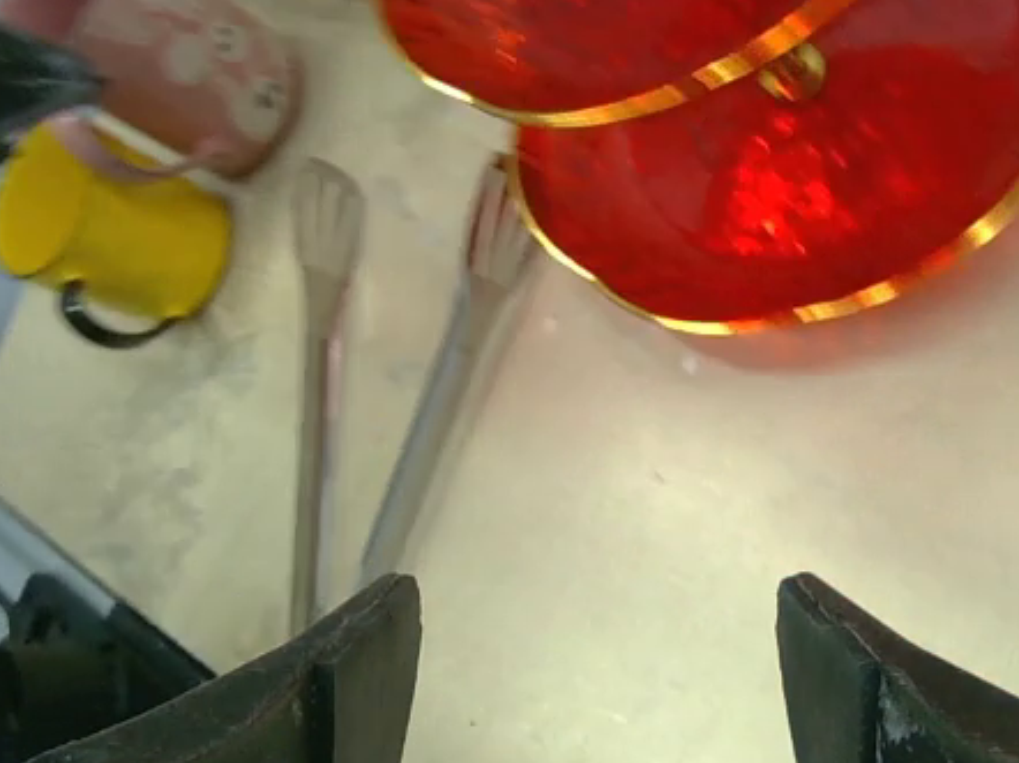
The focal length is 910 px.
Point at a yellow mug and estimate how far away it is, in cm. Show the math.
Pixel: (141, 243)
Edges: (63, 314), (147, 163)
Size in the image = sqrt((147 - 63)^2 + (314 - 163)^2) = 173 px
Actual size ≈ 8.5 cm
Distance = focal length * actual size / size in the image = 910 * 8.5 / 173 = 44.7 cm
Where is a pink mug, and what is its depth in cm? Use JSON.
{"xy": [192, 70], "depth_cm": 44.3}
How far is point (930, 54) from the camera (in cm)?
33.9
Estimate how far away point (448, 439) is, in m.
0.418
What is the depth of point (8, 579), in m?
0.548
